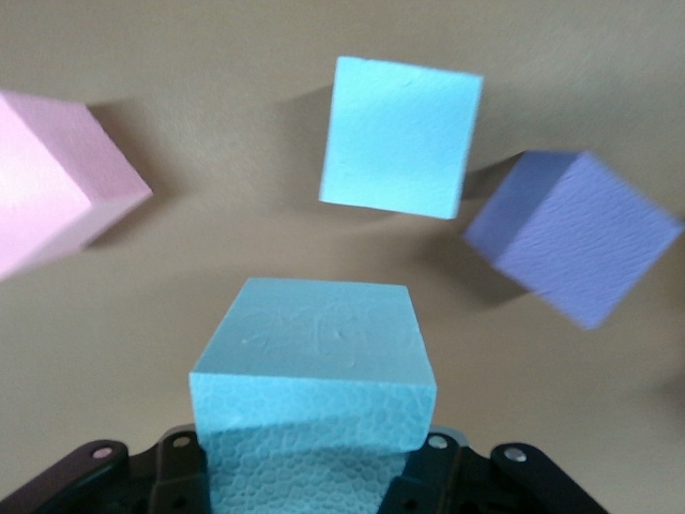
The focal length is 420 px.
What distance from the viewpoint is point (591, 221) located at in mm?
183

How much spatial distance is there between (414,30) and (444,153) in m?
0.089

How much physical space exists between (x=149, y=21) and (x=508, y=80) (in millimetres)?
196

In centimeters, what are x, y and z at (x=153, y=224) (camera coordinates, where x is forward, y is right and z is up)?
(24.9, -11.6, 2.2)

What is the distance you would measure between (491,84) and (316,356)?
7.49 inches

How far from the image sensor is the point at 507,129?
231 mm

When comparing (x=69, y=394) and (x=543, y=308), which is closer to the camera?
(x=543, y=308)

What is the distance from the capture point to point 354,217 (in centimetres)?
24.6

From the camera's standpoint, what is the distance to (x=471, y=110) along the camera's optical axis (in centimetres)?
17.0

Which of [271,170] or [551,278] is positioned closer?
[551,278]

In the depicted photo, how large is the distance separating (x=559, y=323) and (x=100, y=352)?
0.982 ft

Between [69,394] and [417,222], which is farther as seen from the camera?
[69,394]

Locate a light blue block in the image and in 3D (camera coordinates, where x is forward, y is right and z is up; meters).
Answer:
(313, 364), at (0.104, -0.008, -0.026)

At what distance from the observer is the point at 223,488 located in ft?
0.364

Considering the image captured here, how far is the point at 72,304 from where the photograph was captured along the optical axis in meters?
0.264

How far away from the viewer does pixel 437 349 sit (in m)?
0.268

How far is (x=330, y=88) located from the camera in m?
0.227

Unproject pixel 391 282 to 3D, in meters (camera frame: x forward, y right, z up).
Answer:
(0.256, 0.028, -0.013)
